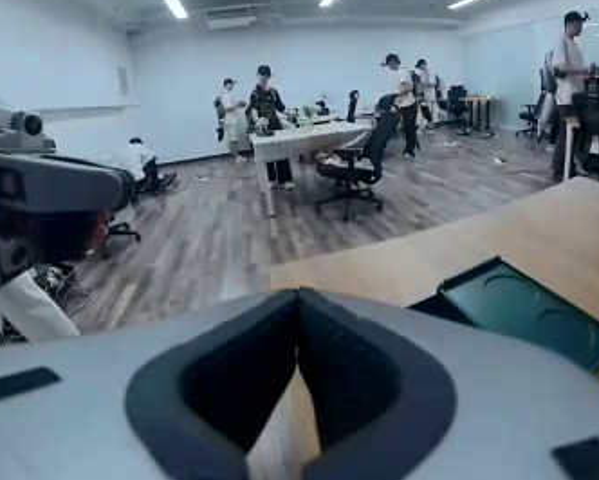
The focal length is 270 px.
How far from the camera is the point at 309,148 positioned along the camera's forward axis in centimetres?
249.5

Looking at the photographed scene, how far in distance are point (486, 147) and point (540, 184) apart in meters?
1.87

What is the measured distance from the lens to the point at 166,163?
17.029 ft

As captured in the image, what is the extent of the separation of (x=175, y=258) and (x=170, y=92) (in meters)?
4.13

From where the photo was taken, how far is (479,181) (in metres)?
2.74

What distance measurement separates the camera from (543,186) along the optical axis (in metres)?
2.31

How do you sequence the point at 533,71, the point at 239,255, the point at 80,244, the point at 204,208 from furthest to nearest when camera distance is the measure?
the point at 533,71 > the point at 204,208 > the point at 239,255 > the point at 80,244

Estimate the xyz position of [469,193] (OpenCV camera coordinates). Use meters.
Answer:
(1.750, -0.386, 2.510)

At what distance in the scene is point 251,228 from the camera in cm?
254.7

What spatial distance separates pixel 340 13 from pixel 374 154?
4.10 metres

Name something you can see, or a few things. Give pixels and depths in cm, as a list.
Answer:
- container (529, 314): 32.4 cm

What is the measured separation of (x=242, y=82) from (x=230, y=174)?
2053 mm

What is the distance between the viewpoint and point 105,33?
3044 millimetres

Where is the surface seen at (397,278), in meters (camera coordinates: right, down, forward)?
(0.198, 0.084, 0.552)

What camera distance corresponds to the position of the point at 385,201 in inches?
105.29

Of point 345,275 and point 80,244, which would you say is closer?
point 80,244

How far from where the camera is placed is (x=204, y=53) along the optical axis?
13.988 ft

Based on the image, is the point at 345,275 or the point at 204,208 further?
the point at 204,208
